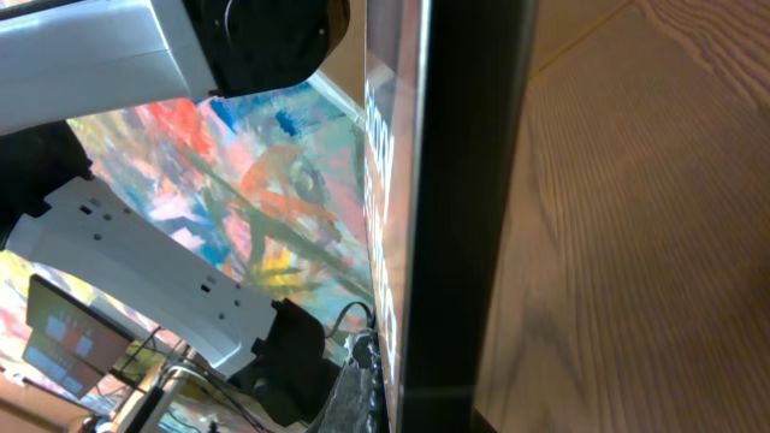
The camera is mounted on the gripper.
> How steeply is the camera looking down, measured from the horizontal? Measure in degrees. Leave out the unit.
19
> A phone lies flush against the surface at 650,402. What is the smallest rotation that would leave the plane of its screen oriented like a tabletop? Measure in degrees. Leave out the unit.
0
